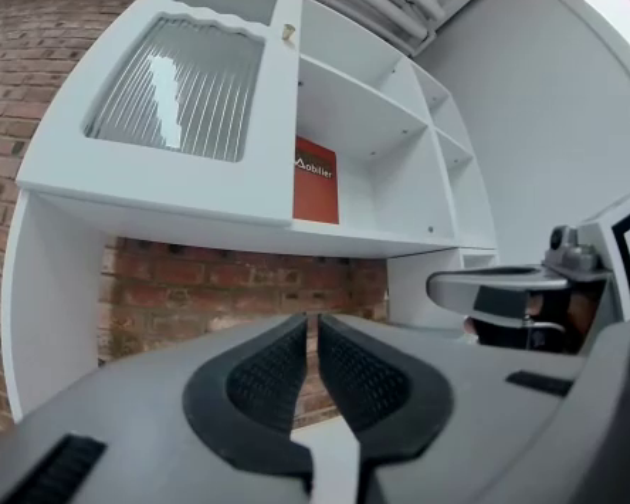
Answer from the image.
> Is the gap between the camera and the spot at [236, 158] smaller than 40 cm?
Yep.
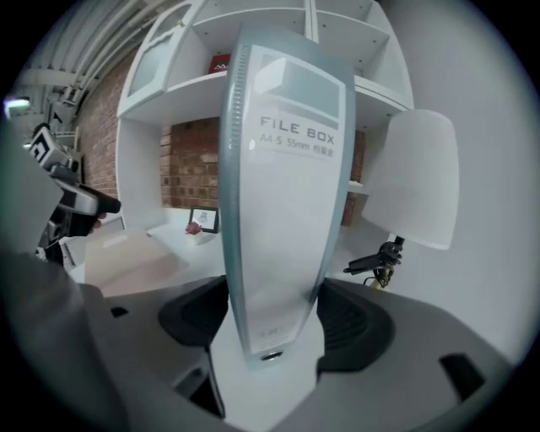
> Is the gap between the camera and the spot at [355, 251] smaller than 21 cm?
Nope.
